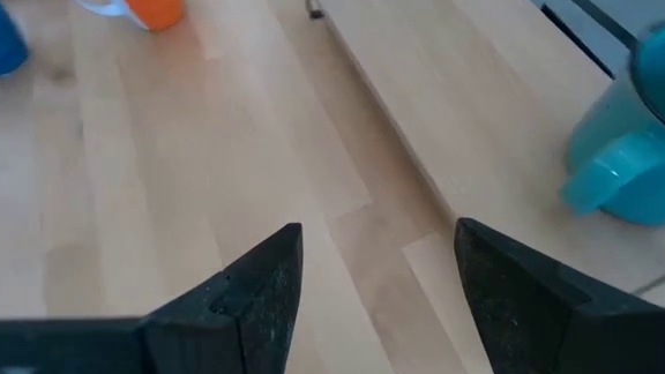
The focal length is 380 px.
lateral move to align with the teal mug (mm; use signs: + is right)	+164
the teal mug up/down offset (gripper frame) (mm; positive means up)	+10
